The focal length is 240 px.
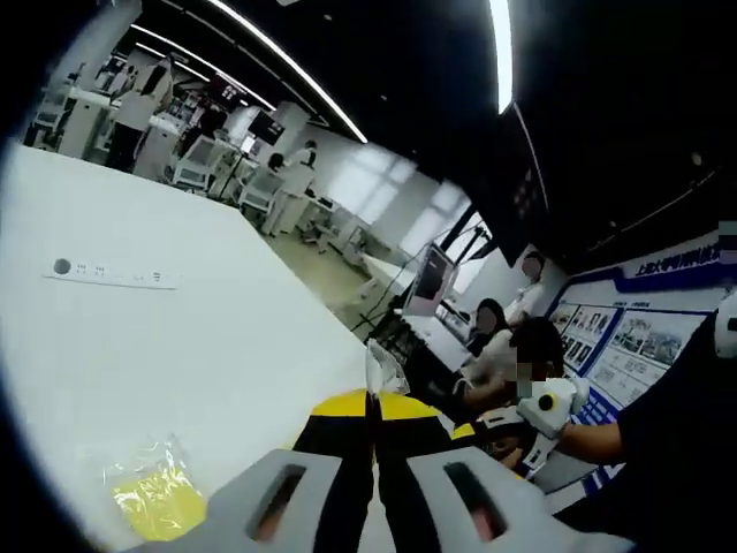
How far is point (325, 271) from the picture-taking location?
3.750 meters

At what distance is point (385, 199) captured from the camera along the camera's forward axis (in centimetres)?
491.0

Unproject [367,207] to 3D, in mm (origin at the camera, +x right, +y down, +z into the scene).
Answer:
(-110, -1442, 4979)

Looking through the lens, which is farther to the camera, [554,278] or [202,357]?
[554,278]

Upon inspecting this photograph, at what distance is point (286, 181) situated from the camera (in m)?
3.039

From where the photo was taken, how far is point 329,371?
0.466m

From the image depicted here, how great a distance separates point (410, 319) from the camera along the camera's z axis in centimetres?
75.3

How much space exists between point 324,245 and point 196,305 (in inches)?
168.43

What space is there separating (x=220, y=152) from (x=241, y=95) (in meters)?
1.110

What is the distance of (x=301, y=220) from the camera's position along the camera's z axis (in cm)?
465.6

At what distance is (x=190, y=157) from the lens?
5.315 ft

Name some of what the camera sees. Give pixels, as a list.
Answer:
- thin white strip (109, 273)

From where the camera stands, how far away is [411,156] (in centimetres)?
480.8

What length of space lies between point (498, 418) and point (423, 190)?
16.217ft

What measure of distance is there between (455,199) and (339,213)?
238.5 cm

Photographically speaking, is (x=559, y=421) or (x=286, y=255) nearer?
(x=559, y=421)

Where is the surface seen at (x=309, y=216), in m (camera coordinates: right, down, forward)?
(-1.280, -1.216, 4.670)

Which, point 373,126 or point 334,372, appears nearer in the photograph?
point 334,372
